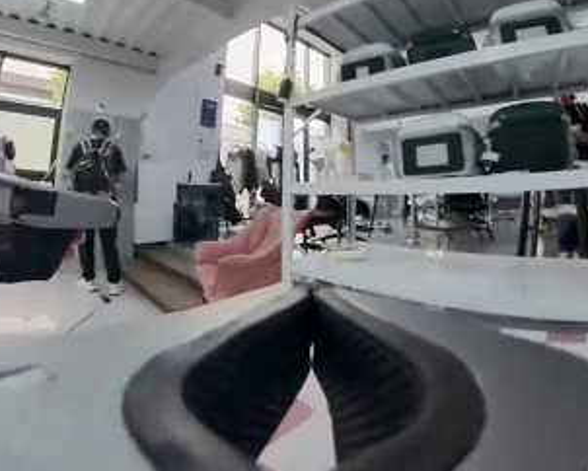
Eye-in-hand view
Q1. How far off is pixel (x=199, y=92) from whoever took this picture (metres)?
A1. 4.190 metres

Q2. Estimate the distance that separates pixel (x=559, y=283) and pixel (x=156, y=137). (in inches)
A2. 177.5 inches

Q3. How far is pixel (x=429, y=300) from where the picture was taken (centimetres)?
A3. 92.0 centimetres

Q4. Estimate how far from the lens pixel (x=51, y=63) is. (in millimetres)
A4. 2851 millimetres

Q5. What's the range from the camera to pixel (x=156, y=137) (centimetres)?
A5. 390.1 centimetres

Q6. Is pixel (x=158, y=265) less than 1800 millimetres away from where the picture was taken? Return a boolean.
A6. false

